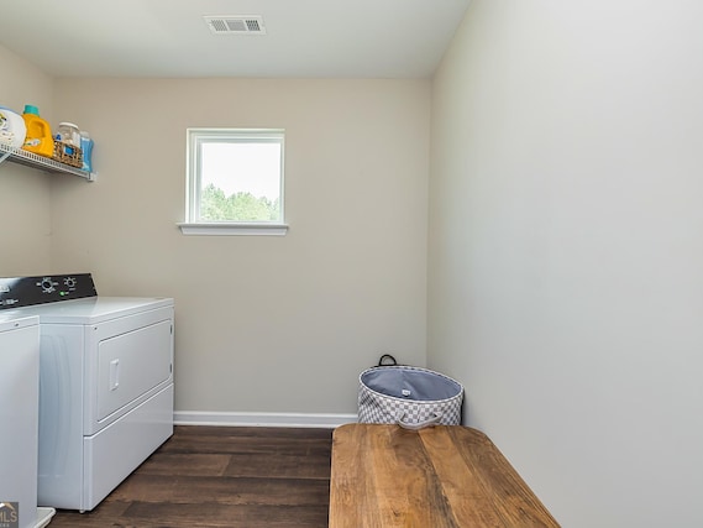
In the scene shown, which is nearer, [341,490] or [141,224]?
[341,490]

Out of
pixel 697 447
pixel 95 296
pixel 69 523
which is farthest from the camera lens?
pixel 95 296

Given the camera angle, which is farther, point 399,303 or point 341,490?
point 399,303

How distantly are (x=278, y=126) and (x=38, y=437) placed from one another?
2098 millimetres

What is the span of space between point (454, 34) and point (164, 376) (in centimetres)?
258

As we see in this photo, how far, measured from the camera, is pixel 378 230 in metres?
2.39

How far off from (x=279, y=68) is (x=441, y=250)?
154 centimetres

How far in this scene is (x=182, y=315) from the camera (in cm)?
235

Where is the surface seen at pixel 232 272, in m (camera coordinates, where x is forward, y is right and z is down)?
(2.36, -0.82, 0.06)

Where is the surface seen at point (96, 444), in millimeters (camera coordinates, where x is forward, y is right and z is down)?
(1521, -1145, 809)

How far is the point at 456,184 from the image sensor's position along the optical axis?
72.9 inches

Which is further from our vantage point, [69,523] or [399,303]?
[399,303]

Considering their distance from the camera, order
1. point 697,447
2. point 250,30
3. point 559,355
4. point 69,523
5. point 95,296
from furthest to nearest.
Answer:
point 95,296
point 250,30
point 69,523
point 559,355
point 697,447

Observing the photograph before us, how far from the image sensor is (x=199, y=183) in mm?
2429

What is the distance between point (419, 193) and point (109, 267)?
2.18 m

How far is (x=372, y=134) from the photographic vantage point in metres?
2.38

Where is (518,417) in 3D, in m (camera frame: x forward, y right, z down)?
(1.20, 0.56, 0.51)

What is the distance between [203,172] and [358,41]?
133 cm

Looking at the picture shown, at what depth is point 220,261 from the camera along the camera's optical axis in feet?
7.73

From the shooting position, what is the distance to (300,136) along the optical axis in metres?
2.36

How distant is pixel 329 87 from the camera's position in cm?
236

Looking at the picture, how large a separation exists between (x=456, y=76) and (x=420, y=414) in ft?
5.58

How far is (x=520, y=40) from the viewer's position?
1194mm
